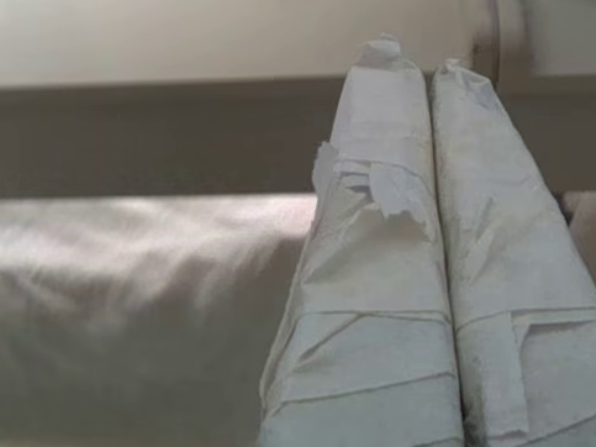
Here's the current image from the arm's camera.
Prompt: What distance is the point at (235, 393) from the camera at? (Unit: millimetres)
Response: Roughly 825 millimetres

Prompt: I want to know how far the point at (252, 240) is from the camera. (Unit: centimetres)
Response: Roughly 77.8 centimetres

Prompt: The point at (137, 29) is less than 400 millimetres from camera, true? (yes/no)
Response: No

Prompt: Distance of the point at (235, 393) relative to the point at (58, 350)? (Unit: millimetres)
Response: Roughly 184 millimetres

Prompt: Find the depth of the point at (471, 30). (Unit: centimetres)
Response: Roughly 44.5 centimetres

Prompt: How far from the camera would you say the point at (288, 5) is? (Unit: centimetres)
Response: Roughly 53.1 centimetres

